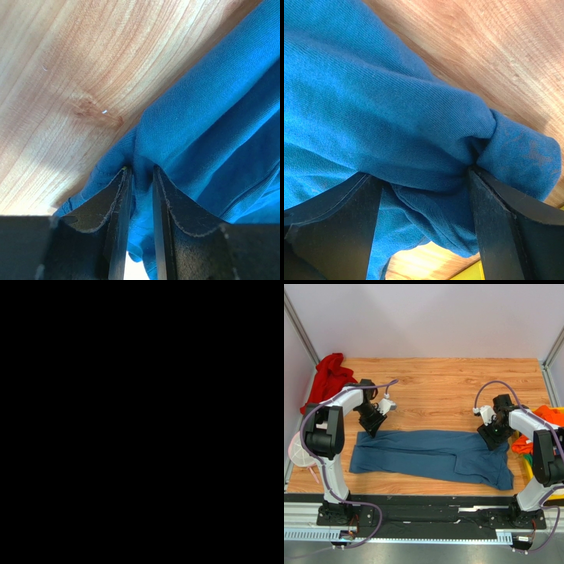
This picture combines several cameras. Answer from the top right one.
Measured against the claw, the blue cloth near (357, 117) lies left.
